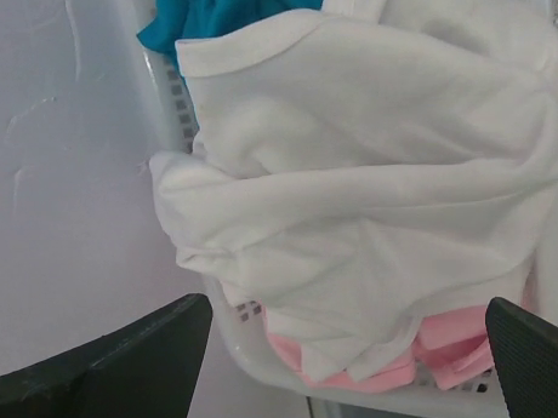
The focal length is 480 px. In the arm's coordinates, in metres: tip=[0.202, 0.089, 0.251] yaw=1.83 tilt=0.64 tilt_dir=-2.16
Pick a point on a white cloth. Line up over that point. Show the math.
White cloth: pixel (368, 188)
Spot straight below the gripper: (430, 216)
Gap right in the image ~ -0.026 m
Gap up in the image ~ 0.013 m
Image right, in the arm's axes = (cos(yaw), sin(yaw)) = (cos(1.83), sin(1.83)) = (-0.256, 0.967)
Image up, in the arm's axes = (-sin(yaw), cos(yaw)) = (-0.967, -0.256)
Move = gap right * image right + gap up * image up = -0.026 * (-0.256, 0.967) + 0.013 * (-0.967, -0.256) = (-0.006, -0.028) m
Goal = tip + move = (0.202, 0.089) + (-0.006, -0.028) = (0.196, 0.061) m
Distance to move = sqrt((-0.006)**2 + (-0.028)**2) = 0.029 m
Lined up to begin with (within 0.02 m)? 0.029 >= 0.02, so no
